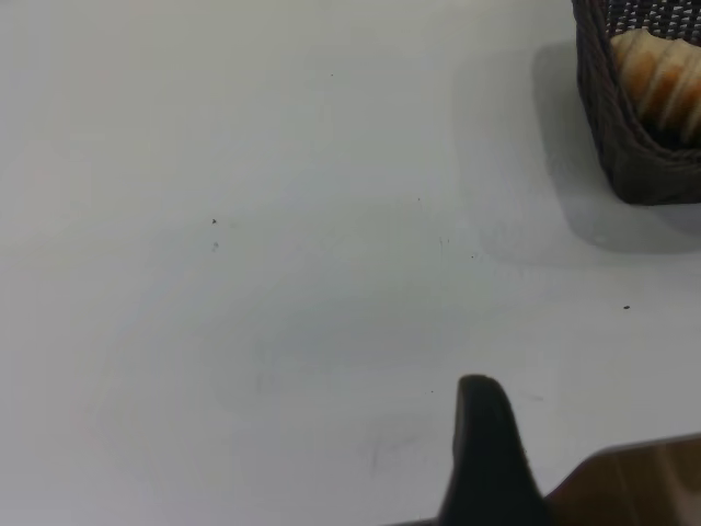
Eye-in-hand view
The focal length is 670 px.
The estimated depth of the bread at (663, 82) from the camera is 0.454 m.
Seen from the camera, the surface at (315, 494) lies at a depth of 0.415 m.
The depth of the basket at (646, 164) is 0.406 m.
From the lens, the surface at (620, 199) is about 0.495 m away.
Between the surface at (508, 132) and the surface at (616, 160), the more distant from the lens is the surface at (508, 132).
The vector from the bread at (663, 82) to the basket at (646, 164) has a length of 0.085 m.
The surface at (675, 23) appears at a camera distance of 0.541 m.
